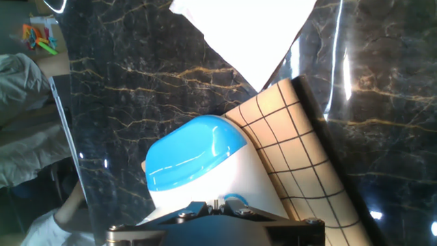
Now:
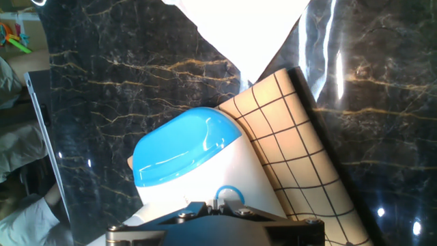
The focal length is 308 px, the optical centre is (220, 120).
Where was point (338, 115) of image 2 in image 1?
[343, 125]
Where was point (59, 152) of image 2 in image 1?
[80, 154]
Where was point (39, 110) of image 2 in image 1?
[63, 113]
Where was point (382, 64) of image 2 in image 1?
[387, 74]
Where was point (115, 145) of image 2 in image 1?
[130, 149]
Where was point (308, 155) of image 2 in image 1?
[312, 166]
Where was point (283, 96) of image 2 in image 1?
[286, 106]
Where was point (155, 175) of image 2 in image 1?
[167, 180]
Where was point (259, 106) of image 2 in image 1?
[263, 115]
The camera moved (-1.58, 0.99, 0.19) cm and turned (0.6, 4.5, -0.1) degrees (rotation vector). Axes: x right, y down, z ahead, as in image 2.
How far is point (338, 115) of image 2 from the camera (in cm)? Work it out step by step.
In image 1: (343, 125)
Lens distortion: small
Corrected for the turn = (343, 125) rotated by (-0.6, -4.5, 0.1) degrees = (316, 128)
Parallax in x = 316 - 338 = -22 px
Pixels from centre = 316 - 220 = 96 px
Depth = (focal length * move right - pixels from centre * move ahead) / parallax = (308 * (-1.58) - 96 * 0.19) / (-22) = (-486.64 - 18.24) / (-22) = -504.88 / (-22) = 22.9 cm
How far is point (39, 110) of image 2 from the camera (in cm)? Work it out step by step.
In image 1: (63, 113)
Lens distortion: small
Corrected for the turn = (63, 113) rotated by (-0.6, -4.5, 0.1) degrees = (31, 116)
Parallax in x = 31 - 39 = -8 px, too small to triangulate
Estimated depth ≈ 57.0 cm
